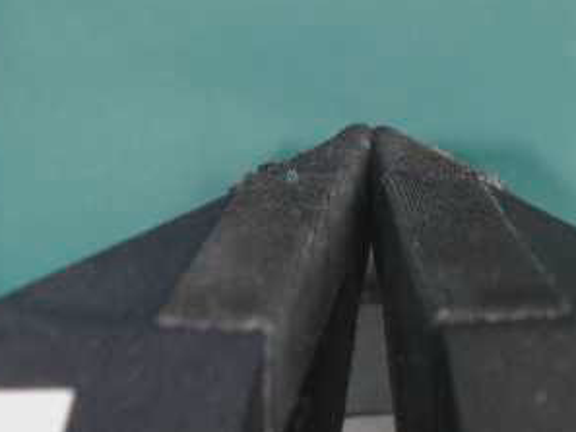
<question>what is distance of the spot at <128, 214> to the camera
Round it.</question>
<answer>42cm.</answer>
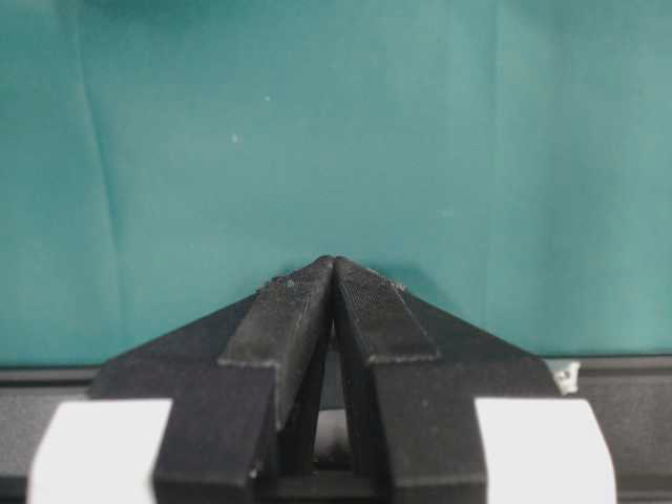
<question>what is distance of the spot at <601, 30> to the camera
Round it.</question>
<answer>38cm.</answer>
